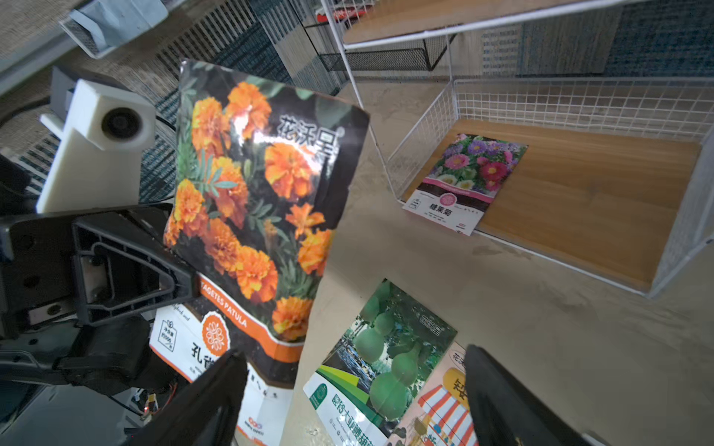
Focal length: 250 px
more distant: point (318, 117) or point (202, 133) ... Point (202, 133)
camera proximity point (205, 110) vs point (236, 44) ... Point (205, 110)
est. distance point (318, 117) to point (236, 44) ... 687 mm
estimated 3D distance, point (207, 384) to point (202, 133) ... 105 mm
camera-to-point (207, 384) distance ... 75 mm
